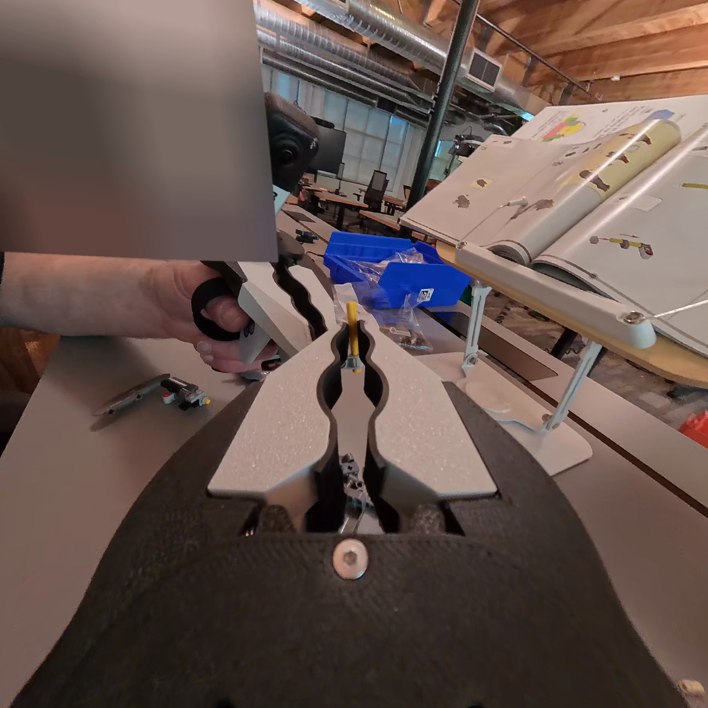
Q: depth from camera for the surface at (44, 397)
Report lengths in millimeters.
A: 263
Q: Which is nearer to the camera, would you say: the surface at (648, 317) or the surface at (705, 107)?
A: surface at (648, 317)
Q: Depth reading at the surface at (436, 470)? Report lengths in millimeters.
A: 68
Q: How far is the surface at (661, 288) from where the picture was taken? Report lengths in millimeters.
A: 225
